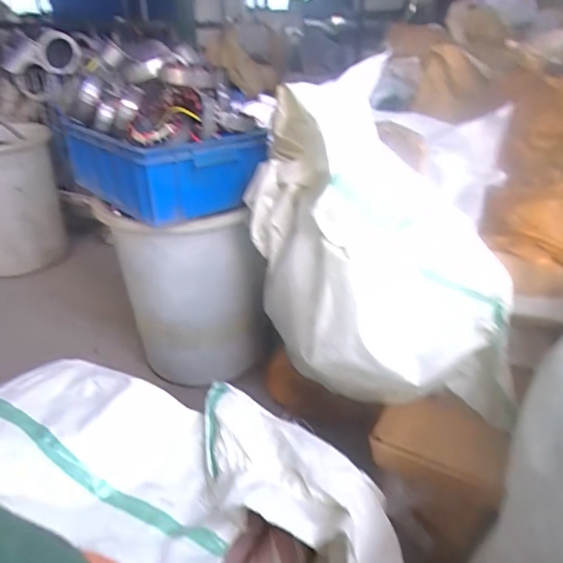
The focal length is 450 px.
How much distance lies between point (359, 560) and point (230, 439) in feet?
0.82

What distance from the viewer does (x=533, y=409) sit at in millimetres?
572

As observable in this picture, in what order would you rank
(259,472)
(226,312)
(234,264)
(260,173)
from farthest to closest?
(226,312)
(234,264)
(260,173)
(259,472)

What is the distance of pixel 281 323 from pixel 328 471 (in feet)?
0.85

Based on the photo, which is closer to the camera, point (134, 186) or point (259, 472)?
point (259, 472)

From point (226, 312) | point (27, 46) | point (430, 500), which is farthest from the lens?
point (27, 46)

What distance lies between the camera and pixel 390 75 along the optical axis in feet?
8.17

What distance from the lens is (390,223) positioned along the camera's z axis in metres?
0.74

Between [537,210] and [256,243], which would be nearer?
[256,243]

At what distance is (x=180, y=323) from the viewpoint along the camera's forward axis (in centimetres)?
104.2

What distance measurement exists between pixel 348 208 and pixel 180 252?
373mm

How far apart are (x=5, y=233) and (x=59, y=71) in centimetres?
57.7

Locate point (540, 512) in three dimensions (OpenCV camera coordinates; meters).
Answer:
(0.263, 0.235, 0.459)

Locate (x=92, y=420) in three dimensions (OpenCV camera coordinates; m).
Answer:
(-0.307, 0.226, 0.732)

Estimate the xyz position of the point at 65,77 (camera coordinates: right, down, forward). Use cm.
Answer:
(-73.5, -69.5, 153.3)

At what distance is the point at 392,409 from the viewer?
0.68 metres

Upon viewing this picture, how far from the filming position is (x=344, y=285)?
659mm

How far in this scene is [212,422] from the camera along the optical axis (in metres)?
0.74

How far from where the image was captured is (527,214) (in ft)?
4.54

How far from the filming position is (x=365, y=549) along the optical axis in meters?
0.59

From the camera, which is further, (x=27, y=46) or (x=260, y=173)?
(x=27, y=46)

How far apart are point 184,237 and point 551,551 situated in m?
0.72

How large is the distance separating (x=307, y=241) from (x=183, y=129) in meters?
0.29
